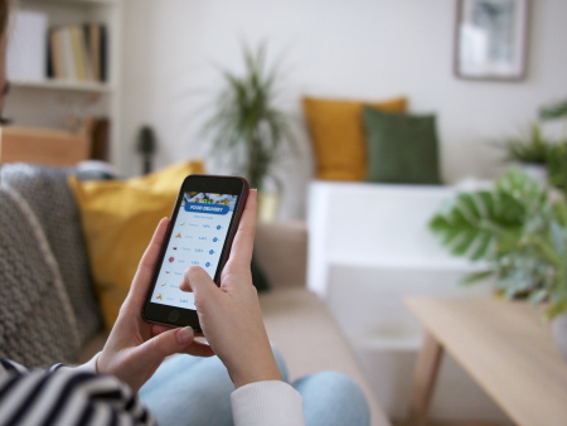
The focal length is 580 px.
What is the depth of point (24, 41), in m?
2.580
